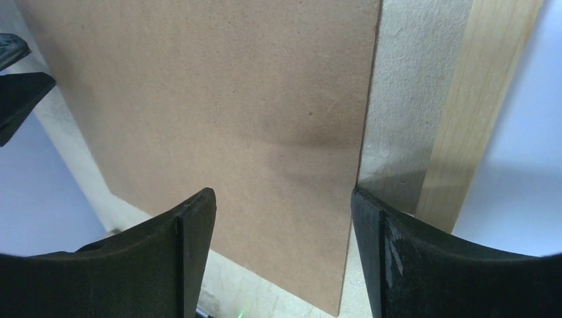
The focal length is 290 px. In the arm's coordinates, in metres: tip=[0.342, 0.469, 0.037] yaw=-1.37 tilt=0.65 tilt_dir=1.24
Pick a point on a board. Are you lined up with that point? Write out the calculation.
Board: pixel (218, 100)
Spot straight below the gripper: (301, 175)
Gap right in the image ≈ -0.055 m
Gap up in the image ≈ 0.035 m
Image right, in the arm's axes = (cos(yaw), sin(yaw)) = (cos(-1.37), sin(-1.37)) = (0.199, -0.980)
Image up, in the arm's axes = (-sin(yaw), cos(yaw)) = (0.980, 0.199)
Move = gap right × image right + gap up × image up = -0.055 × (0.199, -0.980) + 0.035 × (0.980, 0.199) = (0.023, 0.061) m
Target = tip + move = (0.342, 0.469) + (0.023, 0.061) = (0.365, 0.530) m
Distance to move = √(0.023² + 0.061²) = 0.065 m
Lined up (within 0.02 m)? 0.065 ≥ 0.02, so no
